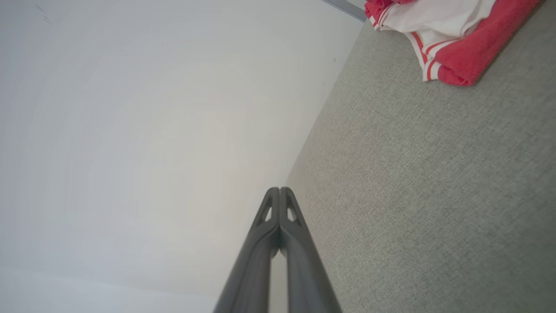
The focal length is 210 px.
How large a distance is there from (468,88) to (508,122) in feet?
0.130

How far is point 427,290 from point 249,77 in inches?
23.00

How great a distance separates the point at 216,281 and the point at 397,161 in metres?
0.997

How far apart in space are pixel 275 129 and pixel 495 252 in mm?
591

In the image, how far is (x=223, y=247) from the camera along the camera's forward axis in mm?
860

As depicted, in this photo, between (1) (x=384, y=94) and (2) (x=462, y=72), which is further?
(1) (x=384, y=94)

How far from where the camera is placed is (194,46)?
1.674ft

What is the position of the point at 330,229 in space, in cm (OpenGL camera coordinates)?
(6.0, -6.5, -24.8)

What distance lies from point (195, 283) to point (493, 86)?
1074 millimetres

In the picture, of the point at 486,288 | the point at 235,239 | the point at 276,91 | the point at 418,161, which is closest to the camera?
the point at 486,288

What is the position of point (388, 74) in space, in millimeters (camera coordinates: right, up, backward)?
(118, 105, -227)

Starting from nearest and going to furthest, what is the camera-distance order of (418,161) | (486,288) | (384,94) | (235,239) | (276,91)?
(486,288)
(418,161)
(384,94)
(276,91)
(235,239)

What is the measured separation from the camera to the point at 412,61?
19.9cm

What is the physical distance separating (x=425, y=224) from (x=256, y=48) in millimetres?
559

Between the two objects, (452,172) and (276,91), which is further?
(276,91)

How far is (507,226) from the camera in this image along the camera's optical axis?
10.9 centimetres

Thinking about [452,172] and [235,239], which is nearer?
[452,172]

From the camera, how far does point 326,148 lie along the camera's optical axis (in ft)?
1.046

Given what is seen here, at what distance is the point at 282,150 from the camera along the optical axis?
69.8cm

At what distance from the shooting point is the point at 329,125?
0.332 m

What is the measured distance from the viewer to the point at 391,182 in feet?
0.604

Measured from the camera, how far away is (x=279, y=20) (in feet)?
1.730

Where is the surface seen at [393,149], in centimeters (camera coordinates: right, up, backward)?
(10.4, 2.1, -19.1)
